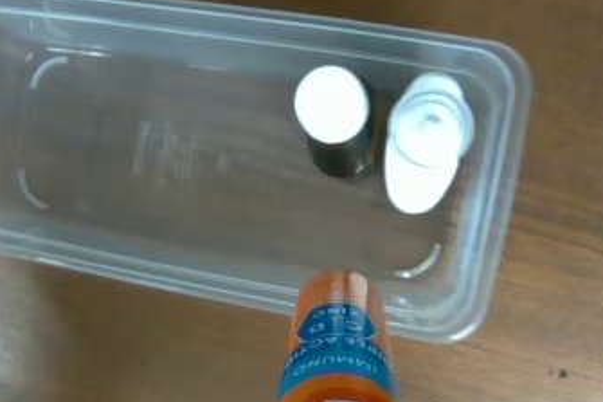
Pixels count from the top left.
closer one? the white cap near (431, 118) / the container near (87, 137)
The white cap.

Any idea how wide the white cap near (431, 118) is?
Roughly 3.4 centimeters.

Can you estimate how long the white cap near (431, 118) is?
Roughly 5.9 centimeters.

